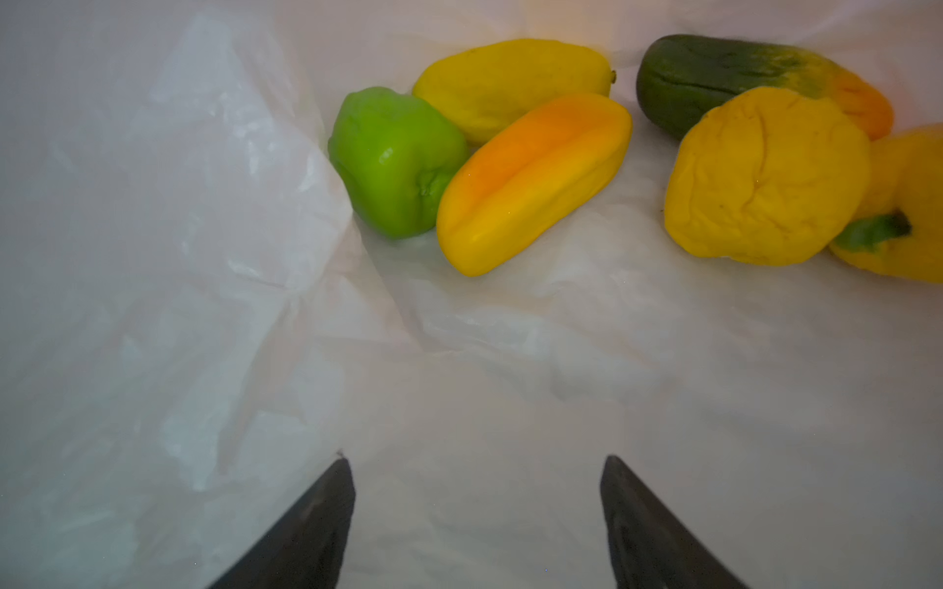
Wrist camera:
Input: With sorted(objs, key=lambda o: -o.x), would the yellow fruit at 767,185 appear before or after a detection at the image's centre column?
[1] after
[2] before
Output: [2]
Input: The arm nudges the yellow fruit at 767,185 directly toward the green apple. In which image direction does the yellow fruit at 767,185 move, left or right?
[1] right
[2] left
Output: [2]
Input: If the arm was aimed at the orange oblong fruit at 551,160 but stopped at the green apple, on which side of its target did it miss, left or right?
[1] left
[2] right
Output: [1]
